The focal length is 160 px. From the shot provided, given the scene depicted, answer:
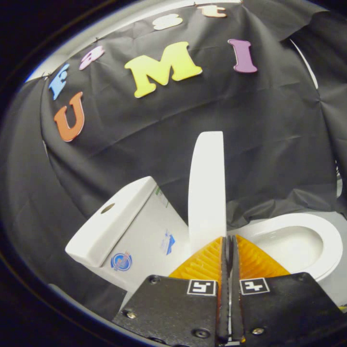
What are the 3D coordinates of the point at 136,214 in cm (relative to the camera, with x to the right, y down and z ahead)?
(-9.6, 11.0, 35.9)

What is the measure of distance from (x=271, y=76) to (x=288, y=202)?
1.077 m

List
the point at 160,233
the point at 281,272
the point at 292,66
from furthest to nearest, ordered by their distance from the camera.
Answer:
the point at 292,66
the point at 160,233
the point at 281,272

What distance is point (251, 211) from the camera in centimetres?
107.6

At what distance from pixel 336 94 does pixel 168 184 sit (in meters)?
1.220

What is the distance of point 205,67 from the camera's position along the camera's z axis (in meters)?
0.696

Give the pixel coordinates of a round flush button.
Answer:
(107, 208)

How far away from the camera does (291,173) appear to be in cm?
85.6

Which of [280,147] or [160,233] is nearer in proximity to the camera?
[160,233]

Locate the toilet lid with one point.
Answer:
(206, 188)

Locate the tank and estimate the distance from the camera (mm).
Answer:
(126, 231), 301 mm

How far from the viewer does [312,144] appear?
2.270 ft

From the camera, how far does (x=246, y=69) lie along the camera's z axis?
65.8 cm

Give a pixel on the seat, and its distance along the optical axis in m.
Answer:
(329, 241), 0.227 m

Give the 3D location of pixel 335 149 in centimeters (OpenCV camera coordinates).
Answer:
(100.1, -19.6, 56.7)

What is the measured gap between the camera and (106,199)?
109.5 cm

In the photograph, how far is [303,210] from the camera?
32.46 inches

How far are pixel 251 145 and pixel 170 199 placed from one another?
0.701 meters

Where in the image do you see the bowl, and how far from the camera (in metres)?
(295, 245), 0.369 metres

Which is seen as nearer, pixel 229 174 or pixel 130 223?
pixel 130 223

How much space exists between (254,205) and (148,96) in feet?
3.773

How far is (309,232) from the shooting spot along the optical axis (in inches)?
13.07
